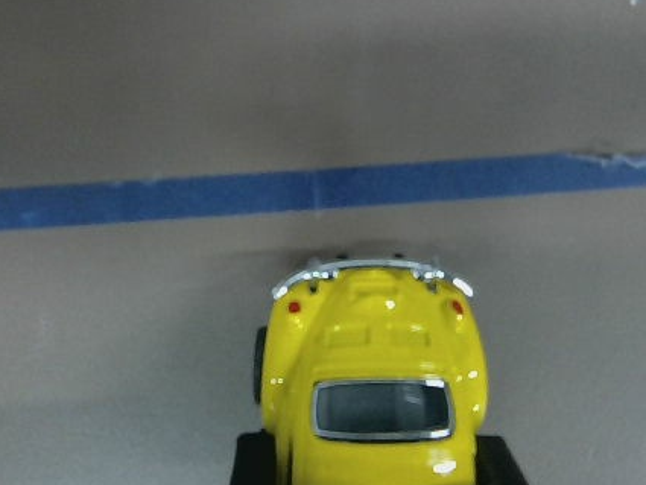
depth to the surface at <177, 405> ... 19 cm.
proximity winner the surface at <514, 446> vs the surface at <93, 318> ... The surface at <93, 318>.
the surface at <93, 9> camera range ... 15 cm.
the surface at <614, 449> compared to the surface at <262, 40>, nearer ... The surface at <262, 40>.
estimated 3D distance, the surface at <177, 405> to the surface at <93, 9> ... 10 cm.
